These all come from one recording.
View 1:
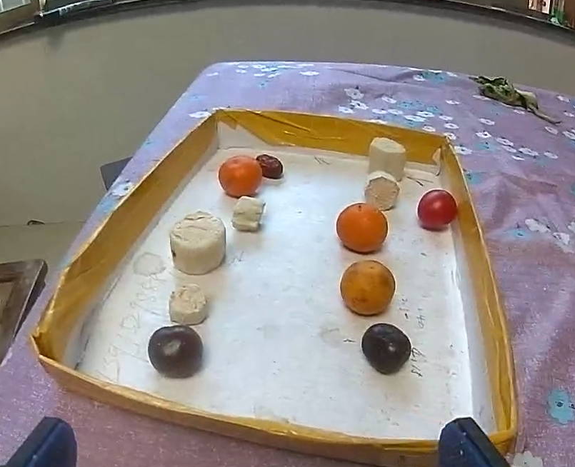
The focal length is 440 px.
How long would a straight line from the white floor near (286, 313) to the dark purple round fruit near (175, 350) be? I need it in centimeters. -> 7.3
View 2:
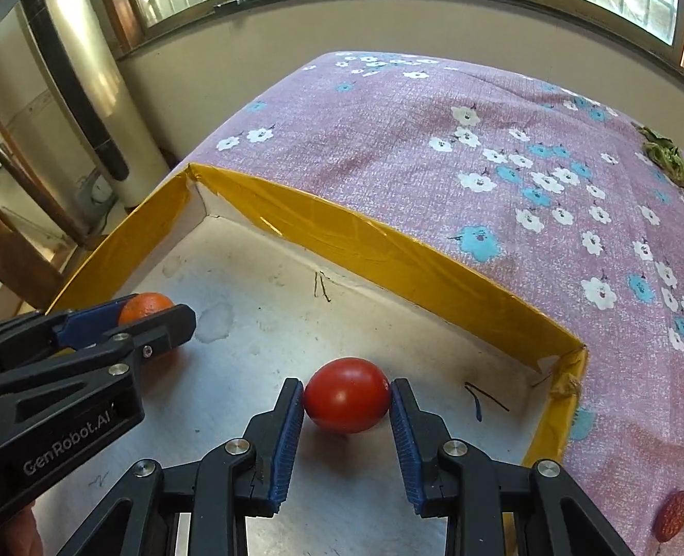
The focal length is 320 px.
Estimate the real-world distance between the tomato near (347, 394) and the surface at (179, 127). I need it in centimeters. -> 186.1
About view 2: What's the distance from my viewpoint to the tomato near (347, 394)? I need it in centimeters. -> 9.8
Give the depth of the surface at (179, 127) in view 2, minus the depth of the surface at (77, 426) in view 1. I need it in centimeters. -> 127.5
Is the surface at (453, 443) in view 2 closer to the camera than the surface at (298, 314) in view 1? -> yes
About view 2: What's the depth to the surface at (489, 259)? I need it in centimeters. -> 15.9
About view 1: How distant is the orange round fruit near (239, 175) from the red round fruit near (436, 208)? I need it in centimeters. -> 15.3
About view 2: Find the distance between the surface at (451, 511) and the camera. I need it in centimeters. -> 5.7
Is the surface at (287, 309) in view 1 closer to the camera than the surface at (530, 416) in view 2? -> no
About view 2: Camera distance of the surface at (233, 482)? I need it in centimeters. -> 6.0
